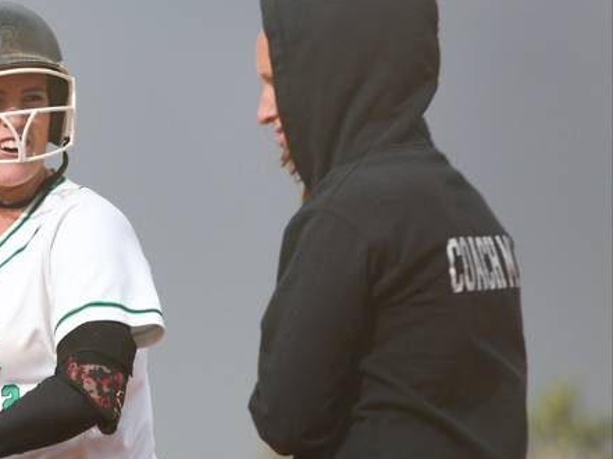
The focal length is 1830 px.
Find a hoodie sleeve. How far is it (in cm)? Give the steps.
Position in the image: (310, 337)
Edge pixels: (293, 454), (330, 214)
Size in pixels = √((330 − 293)² + (454 − 214)²) = 243 px
Real size ≈ 33.2 cm
Distance = focal length × real size ÷ size in pixels = 1830 × 33.2 ÷ 243 = 250.0 cm
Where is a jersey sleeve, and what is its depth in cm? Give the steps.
Position in the image: (102, 273)
Edge pixels: (71, 205), (139, 348)
Size in pixels = √((139 − 71)² + (348 − 205)²) = 158 px
Real size ≈ 26.4 cm
Distance = focal length × real size ÷ size in pixels = 1830 × 26.4 ÷ 158 = 305.8 cm
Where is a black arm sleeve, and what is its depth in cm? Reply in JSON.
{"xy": [49, 402], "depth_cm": 292.0}
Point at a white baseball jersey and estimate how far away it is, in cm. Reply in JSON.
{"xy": [15, 349], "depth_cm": 303.7}
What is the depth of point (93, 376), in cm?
292.7
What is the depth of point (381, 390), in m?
2.512
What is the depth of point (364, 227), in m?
2.489
